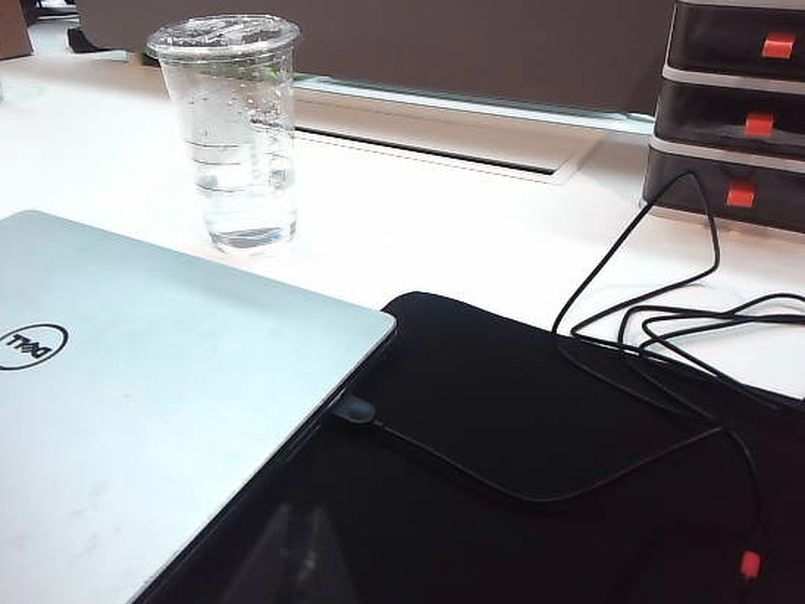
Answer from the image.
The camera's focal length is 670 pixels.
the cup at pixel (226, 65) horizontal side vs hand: left
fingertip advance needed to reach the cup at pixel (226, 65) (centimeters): 33.3
